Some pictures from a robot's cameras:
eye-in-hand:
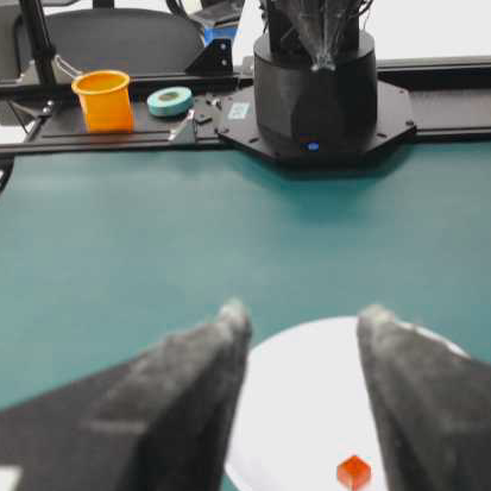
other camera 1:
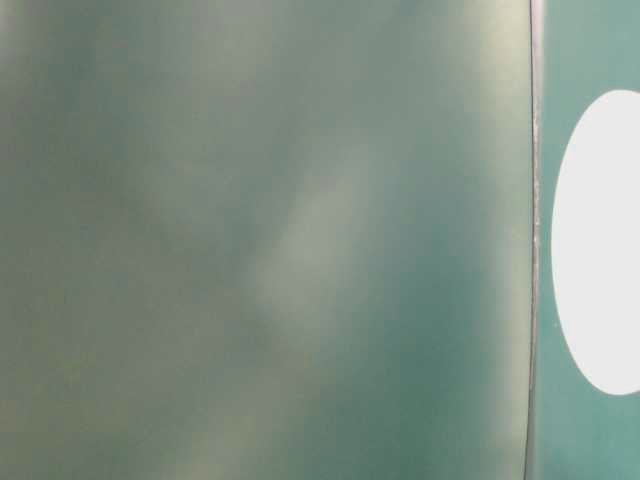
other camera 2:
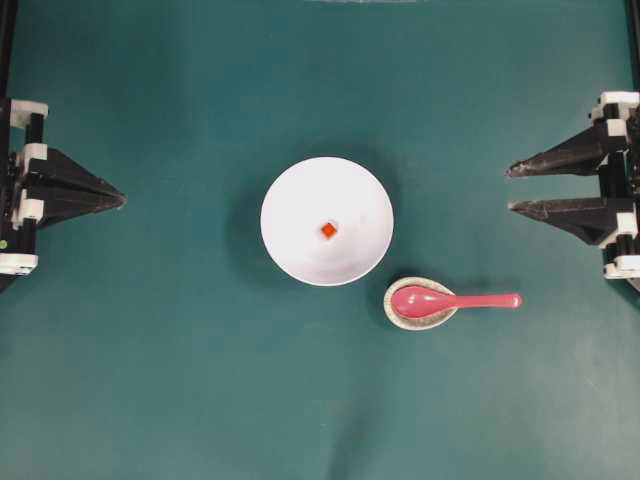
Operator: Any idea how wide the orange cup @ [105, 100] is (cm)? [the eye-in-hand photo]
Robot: 5.0 cm
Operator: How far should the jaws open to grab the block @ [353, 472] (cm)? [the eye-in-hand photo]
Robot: 1.9 cm
